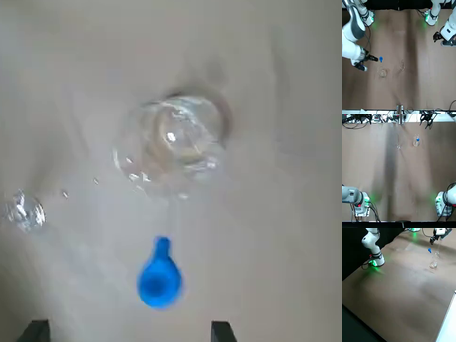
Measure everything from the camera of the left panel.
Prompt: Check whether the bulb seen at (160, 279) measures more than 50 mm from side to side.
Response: Nope.

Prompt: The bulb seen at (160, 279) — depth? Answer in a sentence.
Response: The depth at the bulb seen at (160, 279) is 244 mm.

